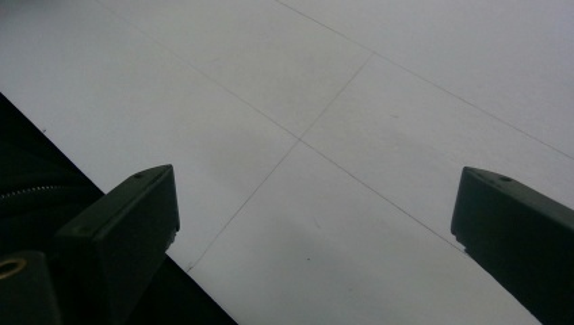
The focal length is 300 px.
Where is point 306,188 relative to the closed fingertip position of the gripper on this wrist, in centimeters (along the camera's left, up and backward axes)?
(-0.4, -1.1, -7.7)

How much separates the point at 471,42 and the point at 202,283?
25.5 centimetres

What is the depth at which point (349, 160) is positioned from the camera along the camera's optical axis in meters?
0.194

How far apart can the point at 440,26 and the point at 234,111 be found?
17.5 centimetres

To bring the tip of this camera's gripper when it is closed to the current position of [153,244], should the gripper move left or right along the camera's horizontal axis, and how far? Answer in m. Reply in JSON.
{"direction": "left", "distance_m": 0.045}

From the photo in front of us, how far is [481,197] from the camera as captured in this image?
0.277 ft

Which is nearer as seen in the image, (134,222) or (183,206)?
(134,222)

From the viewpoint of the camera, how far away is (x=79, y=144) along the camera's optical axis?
8.27 inches

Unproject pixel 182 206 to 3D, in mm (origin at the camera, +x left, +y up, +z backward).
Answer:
(67, -29, -189)

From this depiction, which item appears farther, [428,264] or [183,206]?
[183,206]

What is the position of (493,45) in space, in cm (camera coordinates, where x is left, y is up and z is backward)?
(-15.6, 8.8, -22.1)

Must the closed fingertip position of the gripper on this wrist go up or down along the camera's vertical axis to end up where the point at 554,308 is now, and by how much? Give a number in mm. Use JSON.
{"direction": "down", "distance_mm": 26}

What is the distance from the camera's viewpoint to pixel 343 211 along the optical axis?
0.182 m

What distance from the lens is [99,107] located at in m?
0.221

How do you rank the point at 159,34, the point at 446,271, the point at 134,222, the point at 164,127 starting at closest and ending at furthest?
the point at 134,222
the point at 446,271
the point at 164,127
the point at 159,34

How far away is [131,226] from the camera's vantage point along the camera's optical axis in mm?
68

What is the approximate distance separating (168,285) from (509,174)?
0.721 feet

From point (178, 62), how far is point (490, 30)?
245 mm

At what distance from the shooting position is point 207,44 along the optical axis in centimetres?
23.8

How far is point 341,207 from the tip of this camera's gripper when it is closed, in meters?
0.078

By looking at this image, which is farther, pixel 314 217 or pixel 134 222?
pixel 314 217

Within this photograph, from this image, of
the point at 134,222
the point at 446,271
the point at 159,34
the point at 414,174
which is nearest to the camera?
the point at 134,222

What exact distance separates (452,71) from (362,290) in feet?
0.549

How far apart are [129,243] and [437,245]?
0.166 meters

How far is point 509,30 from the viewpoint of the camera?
22.5 cm

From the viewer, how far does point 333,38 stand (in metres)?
0.232

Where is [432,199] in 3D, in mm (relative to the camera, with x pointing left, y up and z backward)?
(-90, -23, -182)
